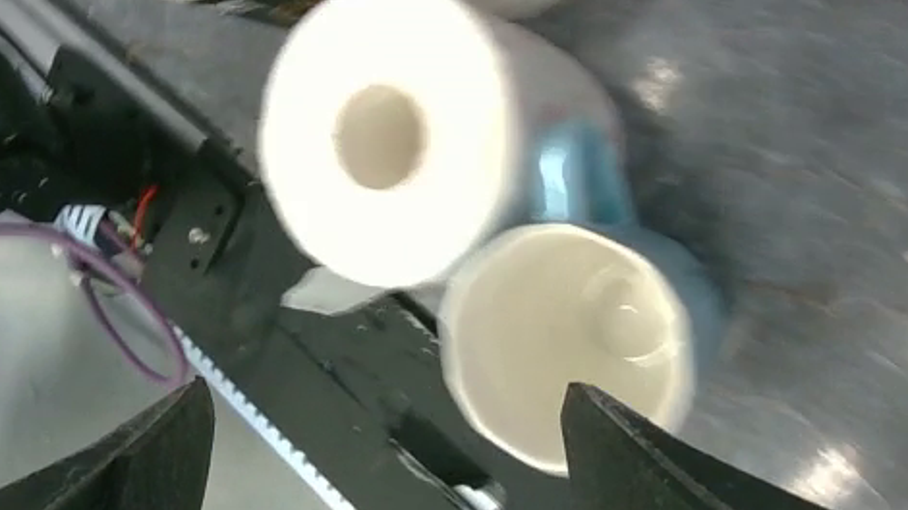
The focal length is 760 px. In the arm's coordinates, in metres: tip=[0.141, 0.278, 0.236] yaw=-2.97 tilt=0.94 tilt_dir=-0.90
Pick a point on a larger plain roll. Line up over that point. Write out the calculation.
Larger plain roll: at (410, 101)
Where the gripper would land: (653, 310)
Error right in the image ≈ -0.061 m
Error up in the image ≈ 0.080 m
Image right, in the arm's axes = (cos(yaw), sin(yaw)) = (cos(-2.97), sin(-2.97)) = (-0.985, -0.171)
Image up, in the arm's axes = (-sin(yaw), cos(yaw)) = (0.171, -0.985)
Move = error right * image right + error up * image up = -0.061 * (-0.985, -0.171) + 0.080 * (0.171, -0.985) = (0.074, -0.068) m
Goal = tip + move = (0.141, 0.278) + (0.074, -0.068) = (0.215, 0.210) m
Length of the move = sqrt(0.074^2 + (-0.068)^2) = 0.100 m
Lined up to begin with (within 0.02 m)? 0.100 >= 0.02, so no
